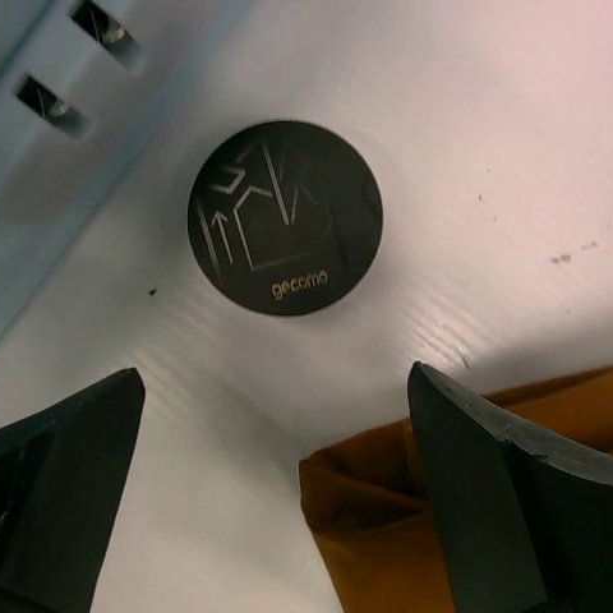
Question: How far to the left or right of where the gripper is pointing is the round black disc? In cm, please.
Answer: right by 0.3 cm

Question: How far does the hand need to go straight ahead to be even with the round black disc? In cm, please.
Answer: approx. 4.5 cm

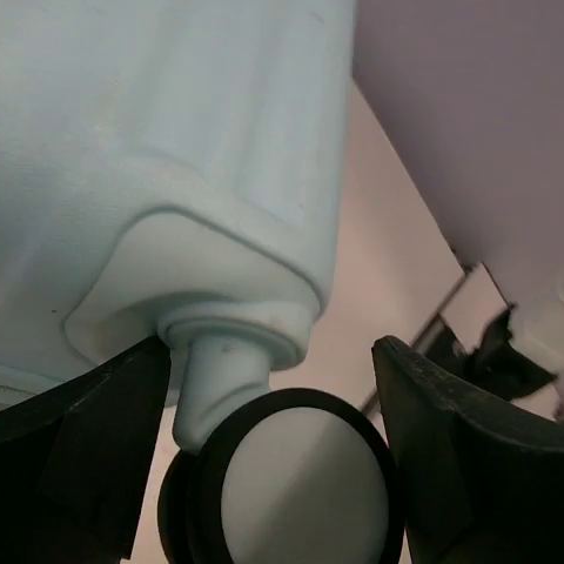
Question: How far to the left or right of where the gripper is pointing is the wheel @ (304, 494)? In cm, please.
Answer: right by 0.9 cm

